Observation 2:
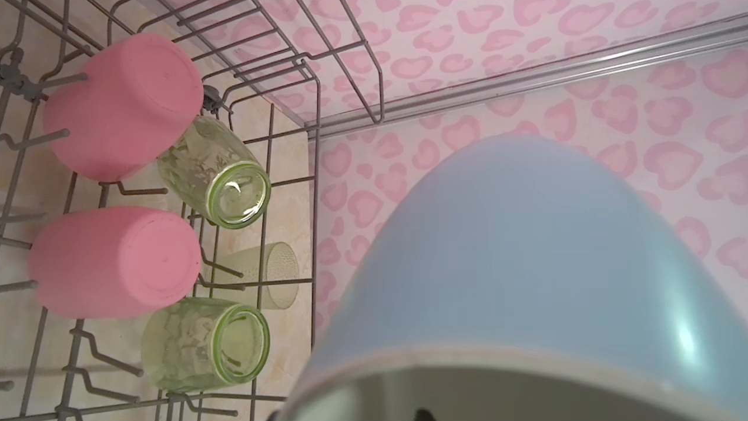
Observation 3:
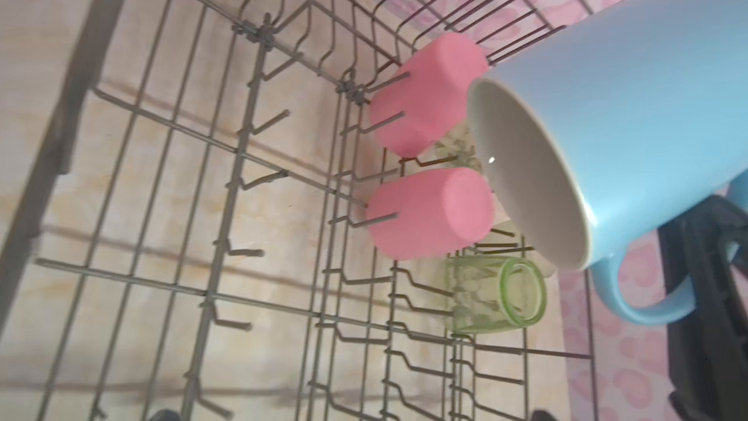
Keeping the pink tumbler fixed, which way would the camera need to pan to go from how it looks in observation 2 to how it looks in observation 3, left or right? Left.
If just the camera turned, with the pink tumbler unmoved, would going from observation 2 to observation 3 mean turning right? No.
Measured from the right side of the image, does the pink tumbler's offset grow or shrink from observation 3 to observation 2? Grow.
